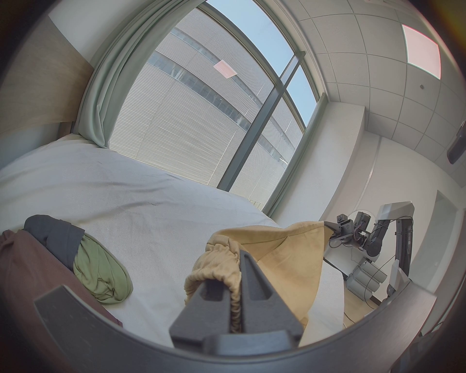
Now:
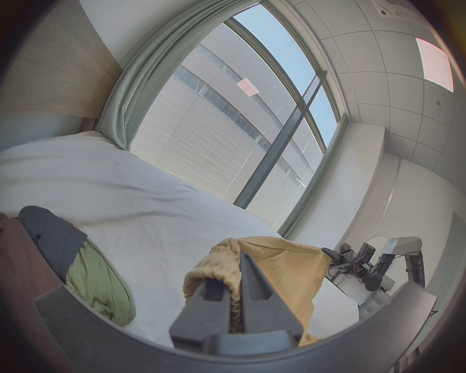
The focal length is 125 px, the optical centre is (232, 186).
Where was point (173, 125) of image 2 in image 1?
[150, 114]
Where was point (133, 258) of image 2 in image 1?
[125, 244]
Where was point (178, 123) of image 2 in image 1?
[155, 112]
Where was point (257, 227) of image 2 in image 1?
[241, 207]
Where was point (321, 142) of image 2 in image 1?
[300, 121]
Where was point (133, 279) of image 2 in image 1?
[127, 261]
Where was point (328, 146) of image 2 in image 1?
[307, 124]
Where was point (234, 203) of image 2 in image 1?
[218, 186]
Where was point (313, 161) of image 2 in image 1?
[294, 139]
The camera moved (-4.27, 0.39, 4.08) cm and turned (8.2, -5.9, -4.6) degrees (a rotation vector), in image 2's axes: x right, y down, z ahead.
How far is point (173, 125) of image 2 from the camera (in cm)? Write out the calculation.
Match in image 1: (150, 114)
Lens distortion: too large to triangulate
Depth by eye ≈ 91.0 cm
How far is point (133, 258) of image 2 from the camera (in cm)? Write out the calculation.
Match in image 1: (125, 244)
Lens distortion: too large to triangulate
Depth by eye ≈ 20.6 cm
